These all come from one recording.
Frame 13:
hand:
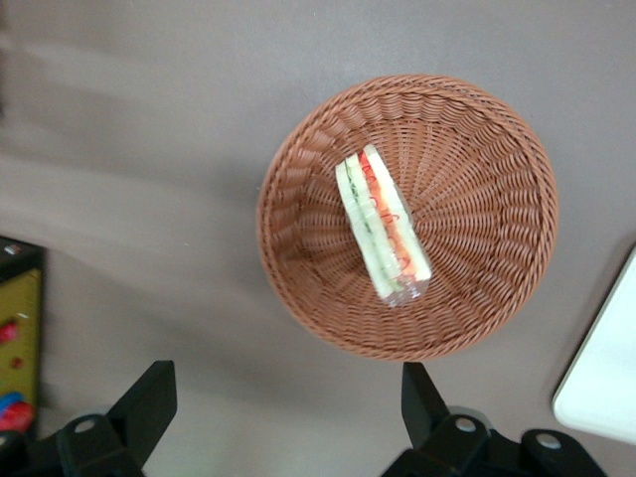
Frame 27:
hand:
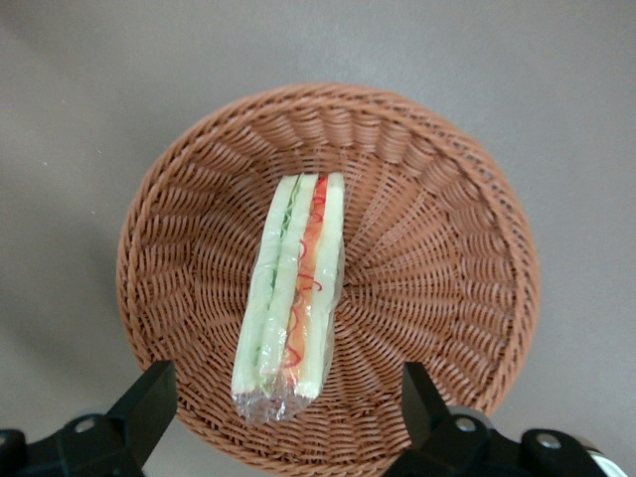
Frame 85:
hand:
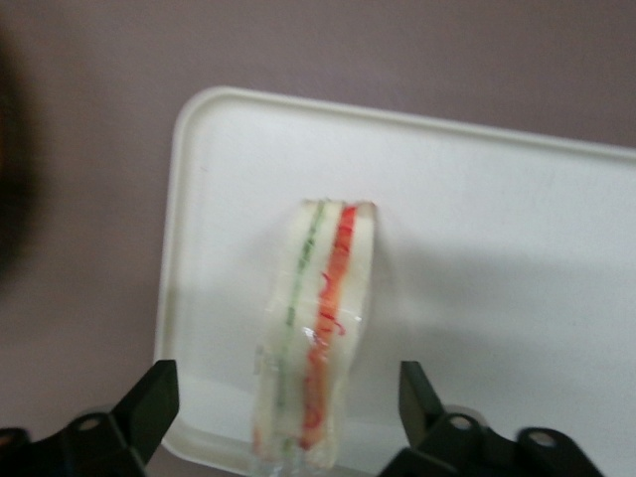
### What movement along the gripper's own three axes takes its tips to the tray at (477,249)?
right by 0.110 metres / up by 0.035 metres / forward by 0.083 metres

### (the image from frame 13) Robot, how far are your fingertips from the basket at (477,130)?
0.312 metres

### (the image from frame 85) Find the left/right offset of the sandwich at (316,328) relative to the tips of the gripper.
right by 0.010 metres

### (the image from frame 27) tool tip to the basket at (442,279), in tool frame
right by 0.107 metres / up by 0.002 metres / forward by 0.136 metres

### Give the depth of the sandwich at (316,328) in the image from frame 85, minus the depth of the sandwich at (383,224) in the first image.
-0.146 metres

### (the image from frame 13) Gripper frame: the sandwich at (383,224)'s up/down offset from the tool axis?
up by 0.040 metres

